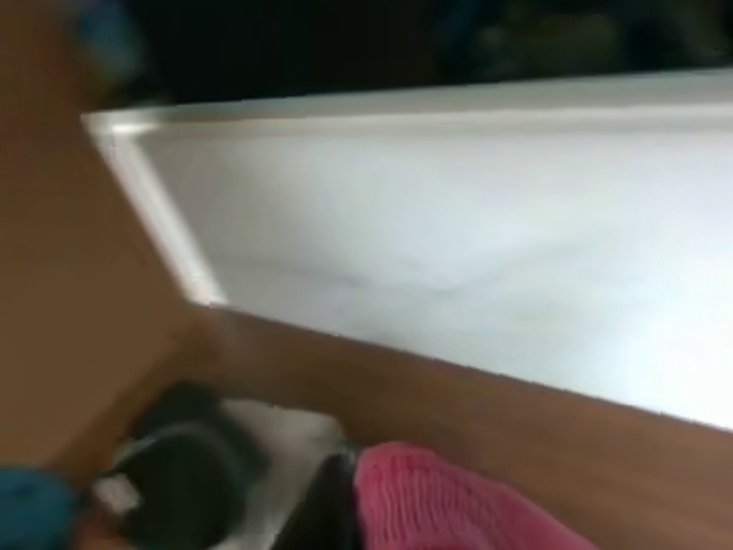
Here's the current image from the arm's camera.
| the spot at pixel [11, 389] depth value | 37in. |
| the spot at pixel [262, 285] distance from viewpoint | 43in. |
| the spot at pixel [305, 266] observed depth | 38in. |
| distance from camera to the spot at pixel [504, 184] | 26in. |
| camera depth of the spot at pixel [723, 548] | 24in. |
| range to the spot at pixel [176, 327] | 46in. |
